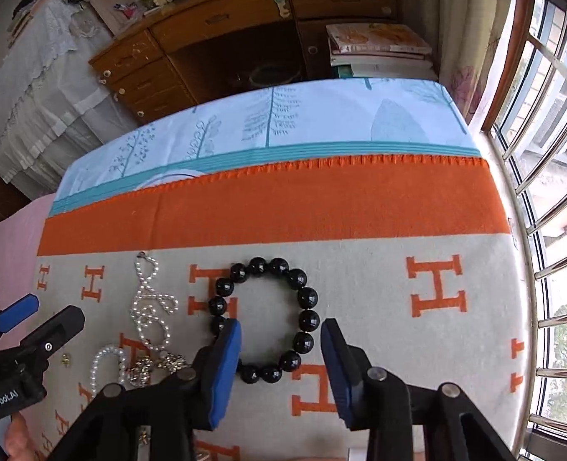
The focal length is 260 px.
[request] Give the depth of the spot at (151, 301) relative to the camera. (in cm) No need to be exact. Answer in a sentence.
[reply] The range from the camera to the spot at (151, 301) is 21 cm.
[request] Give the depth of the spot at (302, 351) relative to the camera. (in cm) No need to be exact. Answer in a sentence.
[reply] The range from the camera to the spot at (302, 351) is 16 cm.
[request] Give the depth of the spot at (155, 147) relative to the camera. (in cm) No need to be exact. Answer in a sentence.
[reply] The range from the camera to the spot at (155, 147) is 30 cm.
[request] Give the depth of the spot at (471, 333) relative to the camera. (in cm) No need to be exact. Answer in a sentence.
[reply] The range from the camera to the spot at (471, 333) is 14 cm.
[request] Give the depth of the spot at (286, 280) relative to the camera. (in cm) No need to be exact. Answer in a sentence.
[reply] The range from the camera to the spot at (286, 280) is 19 cm.
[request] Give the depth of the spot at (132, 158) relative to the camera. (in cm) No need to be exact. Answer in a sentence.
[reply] The range from the camera to the spot at (132, 158) is 30 cm.
